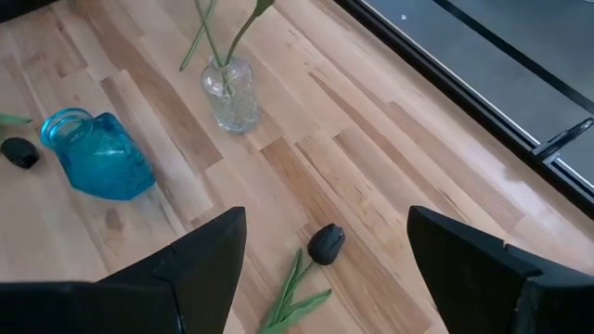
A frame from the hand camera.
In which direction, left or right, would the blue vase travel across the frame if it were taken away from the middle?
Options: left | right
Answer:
left
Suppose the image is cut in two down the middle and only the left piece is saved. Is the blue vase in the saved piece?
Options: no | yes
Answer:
yes
